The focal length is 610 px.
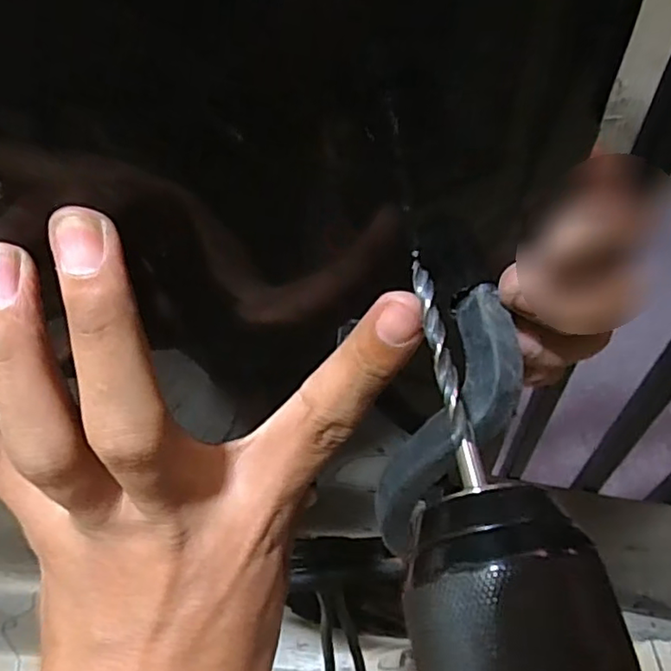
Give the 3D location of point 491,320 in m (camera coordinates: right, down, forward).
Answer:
(0.043, -0.004, 0.168)

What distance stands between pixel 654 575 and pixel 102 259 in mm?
1132

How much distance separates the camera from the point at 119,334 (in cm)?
14.6

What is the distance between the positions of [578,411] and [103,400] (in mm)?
1414

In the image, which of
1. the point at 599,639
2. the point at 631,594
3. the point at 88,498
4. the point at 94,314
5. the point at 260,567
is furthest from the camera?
the point at 631,594

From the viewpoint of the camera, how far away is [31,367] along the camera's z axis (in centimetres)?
15.1

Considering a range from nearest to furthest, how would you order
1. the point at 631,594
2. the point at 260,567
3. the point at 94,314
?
the point at 94,314 < the point at 260,567 < the point at 631,594

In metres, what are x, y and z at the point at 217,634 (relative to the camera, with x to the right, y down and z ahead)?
(-0.036, 0.091, 0.187)

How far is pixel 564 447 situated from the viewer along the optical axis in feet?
4.701

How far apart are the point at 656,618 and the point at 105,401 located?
52.37 inches

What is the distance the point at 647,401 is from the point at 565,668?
0.573m

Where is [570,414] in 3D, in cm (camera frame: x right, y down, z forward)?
(54.8, 18.5, 143.1)

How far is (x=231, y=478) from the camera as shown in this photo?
19.0 cm

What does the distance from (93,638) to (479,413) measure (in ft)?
0.434

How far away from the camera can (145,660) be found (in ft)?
0.591

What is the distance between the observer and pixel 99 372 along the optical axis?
0.479 feet

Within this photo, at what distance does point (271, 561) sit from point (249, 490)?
0.087 feet

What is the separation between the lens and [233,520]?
18.8cm

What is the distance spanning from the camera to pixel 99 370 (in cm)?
14.6

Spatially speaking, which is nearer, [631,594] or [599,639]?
[599,639]

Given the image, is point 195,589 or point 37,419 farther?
point 195,589

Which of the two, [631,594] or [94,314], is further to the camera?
[631,594]

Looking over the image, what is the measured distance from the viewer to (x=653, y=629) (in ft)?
3.784
